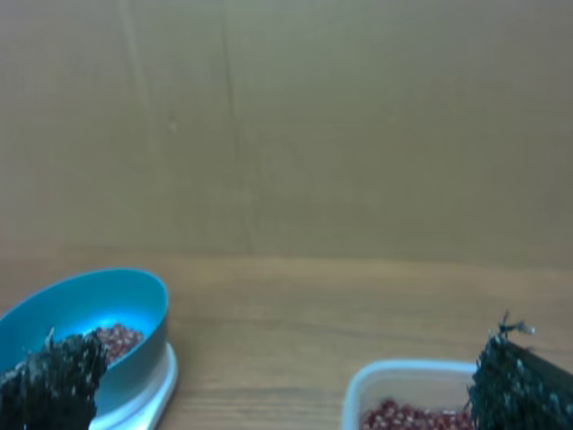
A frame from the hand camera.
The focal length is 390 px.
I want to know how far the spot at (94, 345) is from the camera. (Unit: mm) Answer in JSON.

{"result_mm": 93}

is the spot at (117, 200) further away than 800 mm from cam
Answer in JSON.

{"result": false}

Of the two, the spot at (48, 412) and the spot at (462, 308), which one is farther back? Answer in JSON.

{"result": "spot at (462, 308)"}

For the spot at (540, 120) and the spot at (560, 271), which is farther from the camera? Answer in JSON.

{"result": "spot at (560, 271)"}

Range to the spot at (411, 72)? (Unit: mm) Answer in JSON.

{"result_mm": 475}

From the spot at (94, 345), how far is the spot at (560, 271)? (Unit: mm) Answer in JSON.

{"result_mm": 628}

